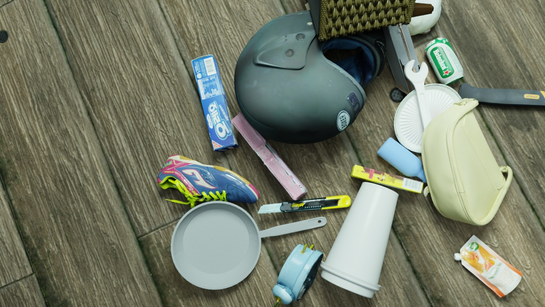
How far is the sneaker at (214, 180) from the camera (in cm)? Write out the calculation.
Edge pixels: (158, 173), (257, 201)
Physical span across the view ≈ 23.7 cm
Span in pixels = √((257 - 158)² + (201 - 173)²) = 103 px
Focal length ≈ 390 px
Distance from the camera = focal length · physical span / span in pixels = 390 · 23.7 / 103 = 89.7 cm
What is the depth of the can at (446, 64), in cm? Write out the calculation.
Edge pixels: (432, 40), (454, 81)
Physical span across the view ≈ 10.5 cm
Span in pixels = √((454 - 432)² + (81 - 40)²) = 47 px
Distance from the camera = focal length · physical span / span in pixels = 390 · 10.5 / 47 = 87.1 cm
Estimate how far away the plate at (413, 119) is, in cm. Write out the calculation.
Edge pixels: (444, 84), (400, 143)
Physical span across the view ≈ 16.2 cm
Span in pixels = √((444 - 400)² + (143 - 84)²) = 74 px
Distance from the camera = focal length · physical span / span in pixels = 390 · 16.2 / 74 = 85.4 cm
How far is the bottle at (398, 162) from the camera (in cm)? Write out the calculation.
Edge pixels: (381, 146), (426, 181)
Physical span across the view ≈ 12.7 cm
Span in pixels = √((426 - 381)² + (181 - 146)²) = 57 px
Distance from the camera = focal length · physical span / span in pixels = 390 · 12.7 / 57 = 86.9 cm
